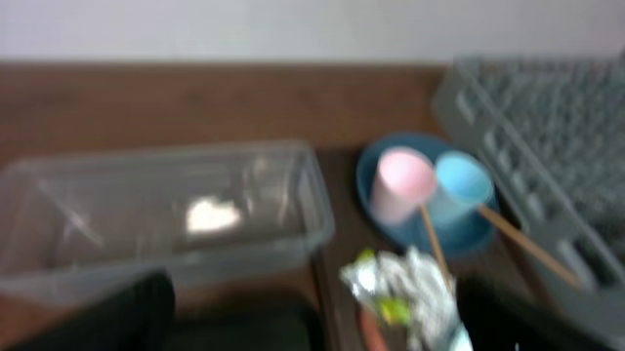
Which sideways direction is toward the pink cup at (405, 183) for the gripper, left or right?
Right.
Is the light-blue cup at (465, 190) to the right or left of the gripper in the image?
Right.
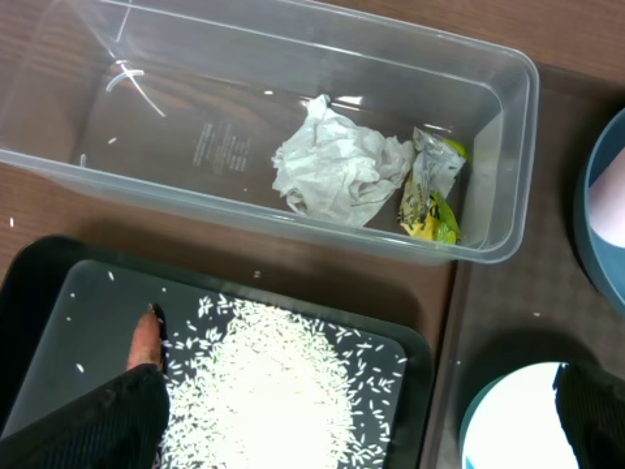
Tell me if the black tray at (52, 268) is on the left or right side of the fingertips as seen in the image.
Left.
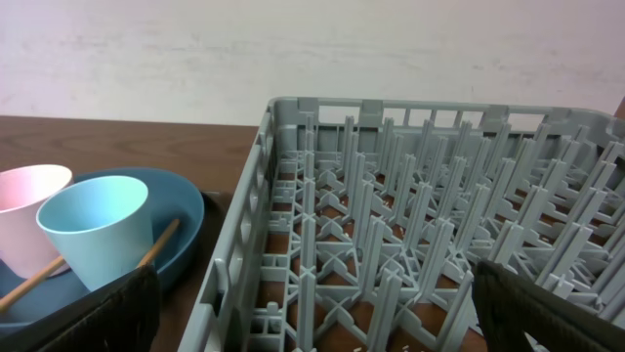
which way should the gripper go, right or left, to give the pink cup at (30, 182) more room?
Right.
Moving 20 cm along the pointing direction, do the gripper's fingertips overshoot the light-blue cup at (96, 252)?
Yes.
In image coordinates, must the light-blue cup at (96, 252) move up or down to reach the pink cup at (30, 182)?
Up.
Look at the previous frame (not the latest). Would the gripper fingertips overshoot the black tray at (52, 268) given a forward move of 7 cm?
No.
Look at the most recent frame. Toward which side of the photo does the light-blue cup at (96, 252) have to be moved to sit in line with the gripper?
Right.
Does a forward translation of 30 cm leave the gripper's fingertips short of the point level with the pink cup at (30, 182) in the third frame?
No.
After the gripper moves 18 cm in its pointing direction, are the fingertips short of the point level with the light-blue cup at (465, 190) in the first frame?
Yes.
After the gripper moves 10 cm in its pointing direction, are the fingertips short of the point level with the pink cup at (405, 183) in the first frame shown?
Yes.
